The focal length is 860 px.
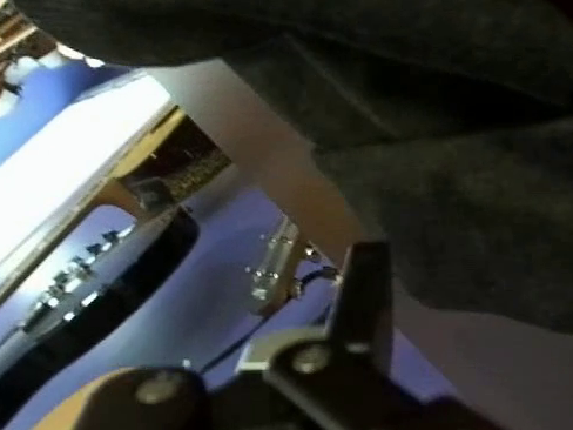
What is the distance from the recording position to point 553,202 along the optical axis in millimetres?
194

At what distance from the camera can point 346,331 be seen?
12.5cm

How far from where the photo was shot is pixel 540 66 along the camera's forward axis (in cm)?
17.5

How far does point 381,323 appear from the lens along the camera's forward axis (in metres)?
0.13

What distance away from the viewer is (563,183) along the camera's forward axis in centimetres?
18.9

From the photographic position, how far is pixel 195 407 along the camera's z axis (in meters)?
0.11

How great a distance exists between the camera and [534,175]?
0.19 meters

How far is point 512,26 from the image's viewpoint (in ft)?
0.57

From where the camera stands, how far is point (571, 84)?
0.578 feet
